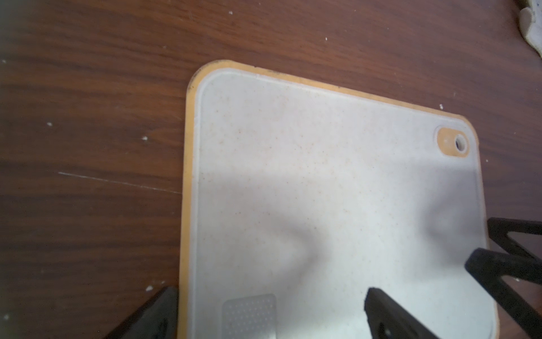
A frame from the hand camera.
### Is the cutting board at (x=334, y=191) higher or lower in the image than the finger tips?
higher

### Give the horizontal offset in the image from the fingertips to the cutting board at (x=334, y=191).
43 millimetres right

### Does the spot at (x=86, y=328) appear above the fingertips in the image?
no

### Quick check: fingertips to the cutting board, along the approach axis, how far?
about 50 millimetres

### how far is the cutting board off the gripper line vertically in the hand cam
24 millimetres up

